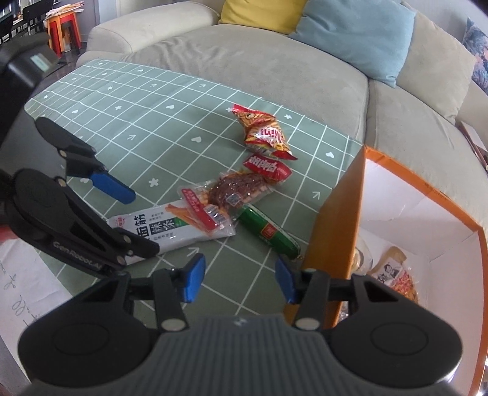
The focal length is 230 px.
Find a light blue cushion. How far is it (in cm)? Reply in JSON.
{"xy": [366, 33], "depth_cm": 54.6}
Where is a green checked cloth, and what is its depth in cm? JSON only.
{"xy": [163, 129], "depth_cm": 33.0}
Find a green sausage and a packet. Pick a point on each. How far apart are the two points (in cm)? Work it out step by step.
Green sausage: pixel (253, 219), depth: about 24.2 cm
Packet: pixel (170, 224), depth: about 23.5 cm
Difference in the image plane: about 8.8 cm
Depth difference = 24.2 - 23.5 = 0.7 cm
Distance = sqrt(difference in the image plane^2 + depth difference^2) = sqrt(8.8^2 + 0.7^2) = 8.8 cm
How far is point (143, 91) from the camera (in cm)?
39.2
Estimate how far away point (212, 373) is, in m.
0.039
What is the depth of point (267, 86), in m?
0.462
